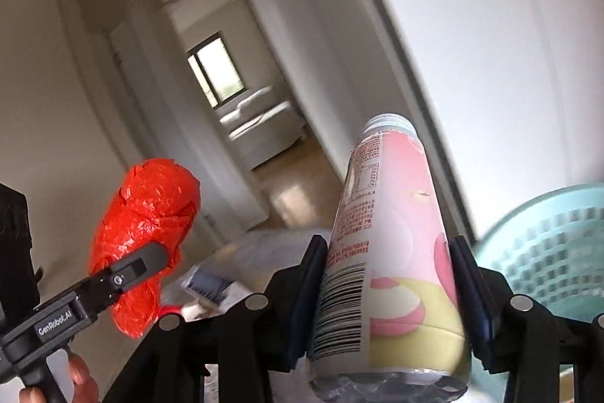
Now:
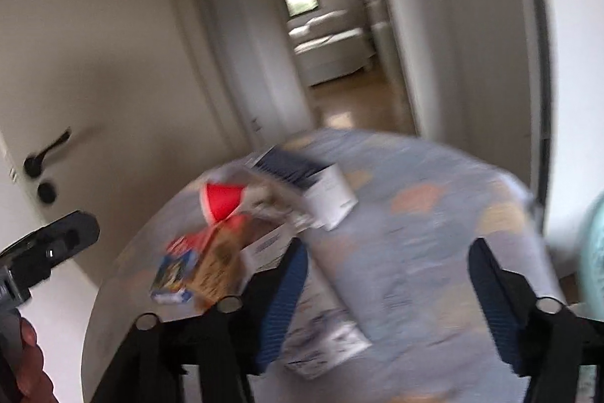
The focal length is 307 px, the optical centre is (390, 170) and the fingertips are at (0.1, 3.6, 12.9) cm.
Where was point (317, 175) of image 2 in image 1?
[226, 290]
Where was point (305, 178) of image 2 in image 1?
[220, 294]
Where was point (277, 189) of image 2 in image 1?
[206, 305]
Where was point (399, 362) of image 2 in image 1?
out of view
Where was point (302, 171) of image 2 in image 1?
[218, 288]
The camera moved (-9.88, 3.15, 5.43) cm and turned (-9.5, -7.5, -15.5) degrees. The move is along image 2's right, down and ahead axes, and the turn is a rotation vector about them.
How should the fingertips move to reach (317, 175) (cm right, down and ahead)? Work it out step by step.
In image 1: (226, 290)
Lens distortion: too large to triangulate
Depth by eye ~ 27.0 cm
Right of the camera ~ -6.6 cm
Down from the camera ~ 0.5 cm
Offset = (right, down, depth) - fingertips = (-6.6, 0.5, 27.0) - (0.1, 3.6, 12.9) = (-6.7, -3.1, 14.1) cm
Between the fingers? no
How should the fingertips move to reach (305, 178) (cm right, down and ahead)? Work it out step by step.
In image 1: (220, 294)
Lens distortion: too large to triangulate
Depth by eye ~ 27.2 cm
Right of the camera ~ -7.7 cm
Down from the camera ~ 0.8 cm
Offset = (right, down, depth) - fingertips = (-7.7, 0.8, 27.2) - (0.1, 3.6, 12.9) = (-7.8, -2.8, 14.3) cm
Between the fingers? no
